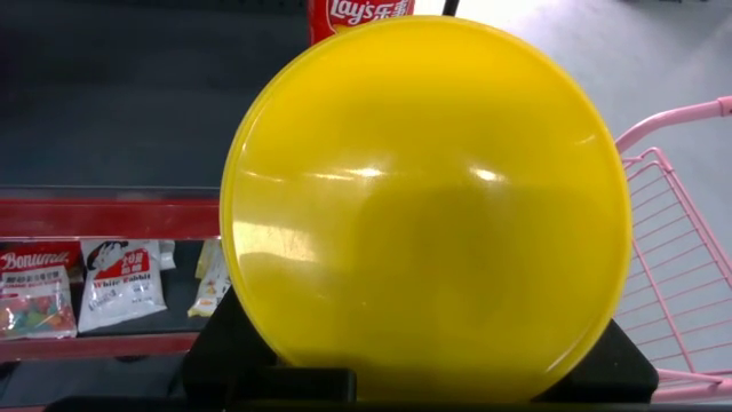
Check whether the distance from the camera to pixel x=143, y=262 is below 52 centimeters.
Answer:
no
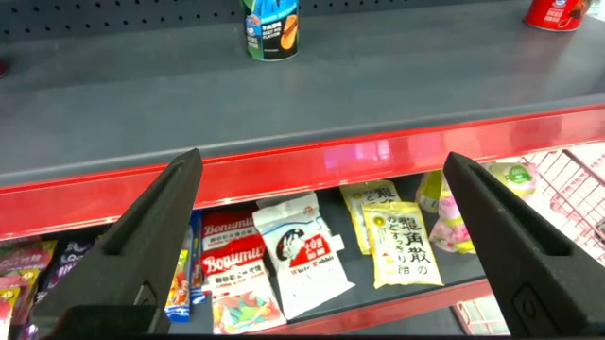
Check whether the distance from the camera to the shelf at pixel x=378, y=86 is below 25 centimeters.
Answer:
no
